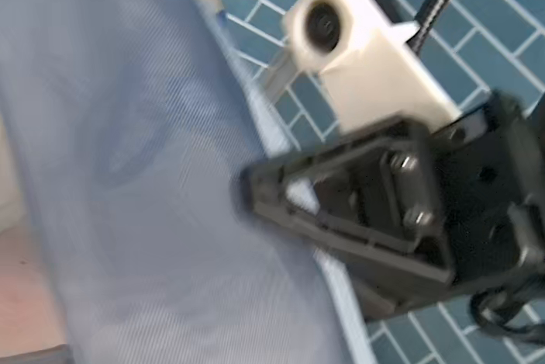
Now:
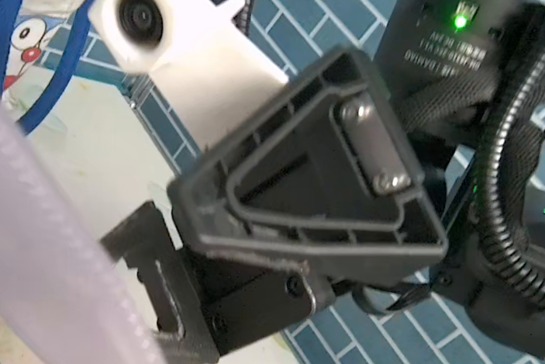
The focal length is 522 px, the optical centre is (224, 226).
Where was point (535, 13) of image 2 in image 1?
moved
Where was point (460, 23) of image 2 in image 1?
moved
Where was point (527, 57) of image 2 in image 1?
moved
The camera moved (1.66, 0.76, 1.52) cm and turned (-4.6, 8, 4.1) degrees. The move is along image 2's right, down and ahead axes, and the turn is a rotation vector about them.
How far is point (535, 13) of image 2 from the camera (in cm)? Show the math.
In image 1: it moved, so can't triangulate
Depth by eye ≈ 19.1 cm
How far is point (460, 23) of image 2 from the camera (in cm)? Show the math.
In image 1: it moved, so can't triangulate
Depth by eye ≈ 19.9 cm
